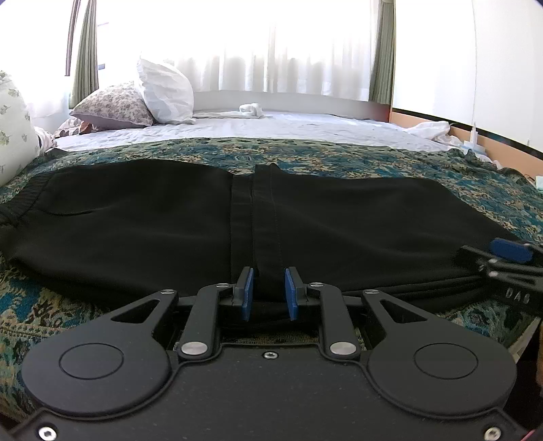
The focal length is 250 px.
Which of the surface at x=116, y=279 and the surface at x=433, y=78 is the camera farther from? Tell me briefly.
The surface at x=433, y=78 is deeper.

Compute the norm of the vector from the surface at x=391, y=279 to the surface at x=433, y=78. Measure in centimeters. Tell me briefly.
Somewhere around 153.6 centimetres.

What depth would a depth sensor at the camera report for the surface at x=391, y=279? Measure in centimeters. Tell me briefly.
I'd estimate 15.9 centimetres.

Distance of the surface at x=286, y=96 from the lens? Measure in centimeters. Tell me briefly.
Roughly 160.3 centimetres from the viewpoint.

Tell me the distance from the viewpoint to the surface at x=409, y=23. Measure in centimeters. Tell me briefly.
Close to 114.0 centimetres.

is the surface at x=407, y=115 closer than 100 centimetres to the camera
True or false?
False.

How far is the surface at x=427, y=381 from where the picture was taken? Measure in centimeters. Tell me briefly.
Depth: 4.1 centimetres.

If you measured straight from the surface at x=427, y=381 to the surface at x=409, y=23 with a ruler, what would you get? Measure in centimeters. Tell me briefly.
approx 193.1 centimetres

